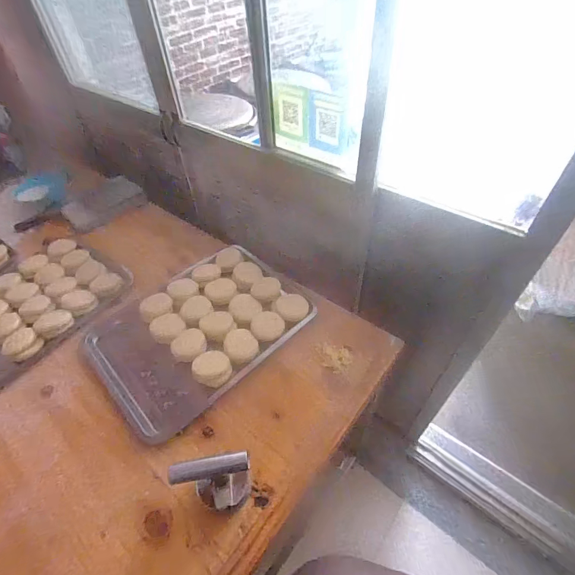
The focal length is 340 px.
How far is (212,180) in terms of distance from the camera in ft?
3.42

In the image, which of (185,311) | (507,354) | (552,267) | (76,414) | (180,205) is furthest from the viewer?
(507,354)

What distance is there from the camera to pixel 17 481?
0.55 m

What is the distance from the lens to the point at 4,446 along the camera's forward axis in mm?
583

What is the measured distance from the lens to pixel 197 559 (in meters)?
0.47

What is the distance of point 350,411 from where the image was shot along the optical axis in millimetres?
607

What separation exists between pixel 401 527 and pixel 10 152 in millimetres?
1888

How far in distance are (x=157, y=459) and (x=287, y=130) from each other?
71.2cm

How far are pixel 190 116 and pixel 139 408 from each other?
1734mm

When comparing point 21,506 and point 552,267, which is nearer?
point 21,506

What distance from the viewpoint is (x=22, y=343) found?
28.08 inches

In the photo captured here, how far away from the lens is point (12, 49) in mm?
1196

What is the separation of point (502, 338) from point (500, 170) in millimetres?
1571

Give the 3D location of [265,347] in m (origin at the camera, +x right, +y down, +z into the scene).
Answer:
(-0.045, 0.121, 0.688)

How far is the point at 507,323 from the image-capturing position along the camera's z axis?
177.2 cm

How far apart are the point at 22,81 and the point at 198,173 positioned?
0.84m

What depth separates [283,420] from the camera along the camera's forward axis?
596 mm

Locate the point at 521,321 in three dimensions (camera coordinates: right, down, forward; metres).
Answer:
(1.200, 0.172, 1.741)

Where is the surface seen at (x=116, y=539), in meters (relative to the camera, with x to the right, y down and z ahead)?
(-0.248, 0.364, 0.491)

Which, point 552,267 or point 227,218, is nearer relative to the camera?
point 227,218

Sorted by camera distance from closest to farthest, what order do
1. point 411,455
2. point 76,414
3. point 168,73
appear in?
1. point 76,414
2. point 168,73
3. point 411,455

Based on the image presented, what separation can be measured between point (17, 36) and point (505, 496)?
7.588 feet

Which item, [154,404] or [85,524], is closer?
[85,524]
